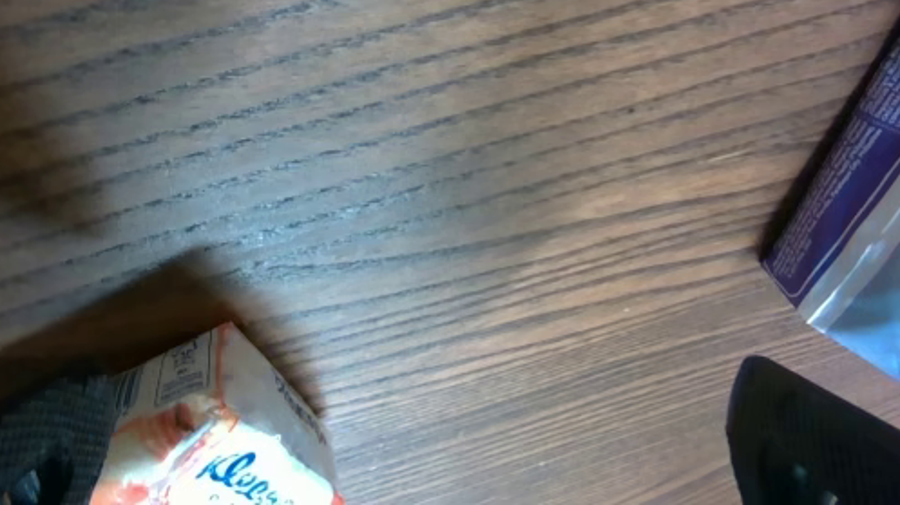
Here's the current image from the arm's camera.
- measured depth of the packet located at [220, 438]: 10.9cm
- side offset from the jaws to the packet located at [220, 438]: Left 3.4cm
- the packet located at [220, 438] vertical offset from gripper line, tool frame: Down 1.9cm
